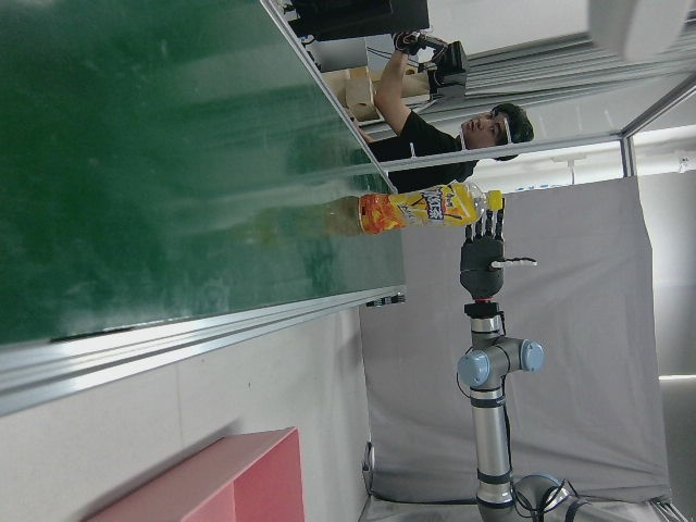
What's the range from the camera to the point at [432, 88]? 215 cm
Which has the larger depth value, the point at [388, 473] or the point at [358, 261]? the point at [388, 473]
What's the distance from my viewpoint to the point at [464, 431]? 166 cm
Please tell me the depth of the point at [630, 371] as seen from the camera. 156 cm
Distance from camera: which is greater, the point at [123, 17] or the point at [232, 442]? the point at [232, 442]
